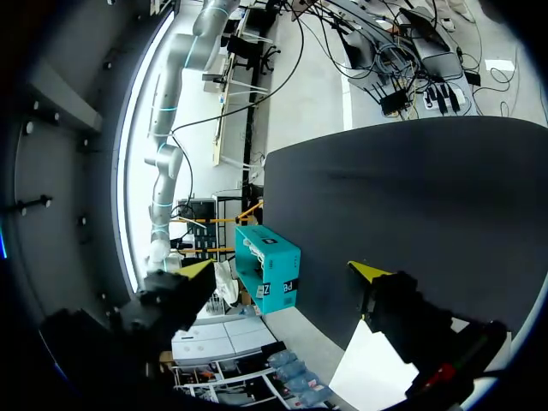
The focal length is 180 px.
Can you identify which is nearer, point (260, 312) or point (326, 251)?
point (326, 251)

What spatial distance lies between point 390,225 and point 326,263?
10.31 inches

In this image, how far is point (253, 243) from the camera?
710 millimetres

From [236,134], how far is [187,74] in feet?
5.786

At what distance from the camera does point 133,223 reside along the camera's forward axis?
2518 millimetres

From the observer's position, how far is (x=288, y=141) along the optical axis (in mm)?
2237

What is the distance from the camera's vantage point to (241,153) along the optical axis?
136.91 inches

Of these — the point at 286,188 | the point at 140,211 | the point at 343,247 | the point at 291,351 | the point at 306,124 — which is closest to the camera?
the point at 343,247

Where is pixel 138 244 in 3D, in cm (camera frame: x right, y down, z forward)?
(-273.2, 87.0, 258.7)

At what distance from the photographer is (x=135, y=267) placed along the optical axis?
100.74 inches

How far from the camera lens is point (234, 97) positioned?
317.5 cm

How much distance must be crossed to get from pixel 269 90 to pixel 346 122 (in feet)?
6.725

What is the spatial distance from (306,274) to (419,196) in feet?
1.640

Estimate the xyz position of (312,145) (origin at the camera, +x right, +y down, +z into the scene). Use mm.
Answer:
(115, -189, 613)

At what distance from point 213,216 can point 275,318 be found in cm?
204.6

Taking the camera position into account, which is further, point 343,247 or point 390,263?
point 343,247

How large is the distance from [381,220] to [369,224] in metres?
0.038

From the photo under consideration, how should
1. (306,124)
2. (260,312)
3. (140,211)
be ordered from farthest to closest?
(260,312) → (140,211) → (306,124)

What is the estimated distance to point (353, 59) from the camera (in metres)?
0.818

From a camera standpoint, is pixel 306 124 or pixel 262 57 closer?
pixel 306 124

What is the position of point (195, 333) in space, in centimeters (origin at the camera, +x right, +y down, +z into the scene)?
(-153.6, 243.5, 231.6)

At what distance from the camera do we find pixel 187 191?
117.12 inches

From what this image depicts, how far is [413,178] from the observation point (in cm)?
30.5
